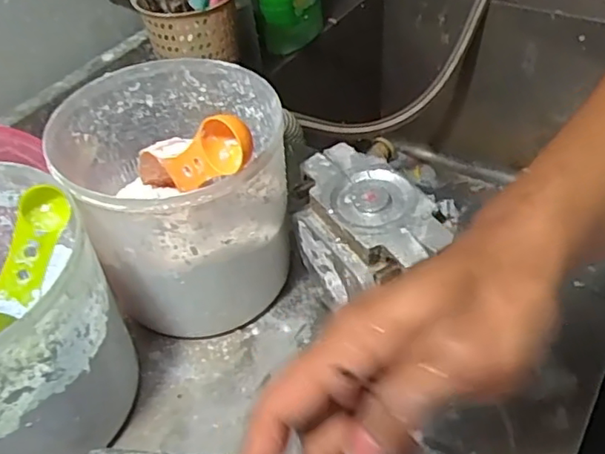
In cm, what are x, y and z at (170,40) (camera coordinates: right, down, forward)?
(-12.5, -17.6, 55.8)

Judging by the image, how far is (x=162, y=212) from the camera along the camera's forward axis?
0.35 m

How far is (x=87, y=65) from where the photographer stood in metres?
0.57

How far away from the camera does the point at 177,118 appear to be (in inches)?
19.26

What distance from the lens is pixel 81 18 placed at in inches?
22.41

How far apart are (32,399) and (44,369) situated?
0.02 meters

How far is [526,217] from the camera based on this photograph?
0.840 feet

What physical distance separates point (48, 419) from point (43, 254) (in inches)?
3.78

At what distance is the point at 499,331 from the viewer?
0.22m

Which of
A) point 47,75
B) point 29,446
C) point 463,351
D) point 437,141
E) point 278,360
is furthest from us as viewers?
point 437,141

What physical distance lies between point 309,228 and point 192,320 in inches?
4.46

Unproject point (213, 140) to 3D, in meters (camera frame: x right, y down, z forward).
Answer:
(-0.056, -0.054, 0.368)

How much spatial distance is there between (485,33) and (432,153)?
24.5 centimetres

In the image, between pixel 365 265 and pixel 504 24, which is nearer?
pixel 365 265

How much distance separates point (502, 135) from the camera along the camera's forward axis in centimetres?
95.3

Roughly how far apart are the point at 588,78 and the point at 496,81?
0.13m

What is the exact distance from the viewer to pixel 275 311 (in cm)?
47.7

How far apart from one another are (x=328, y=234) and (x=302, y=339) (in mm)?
99

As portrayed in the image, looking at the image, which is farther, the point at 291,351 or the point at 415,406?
the point at 291,351

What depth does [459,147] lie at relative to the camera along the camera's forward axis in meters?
1.00

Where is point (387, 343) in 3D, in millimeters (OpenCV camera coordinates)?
(32, 44, 226)

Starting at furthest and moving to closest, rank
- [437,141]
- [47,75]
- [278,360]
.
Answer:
1. [437,141]
2. [47,75]
3. [278,360]
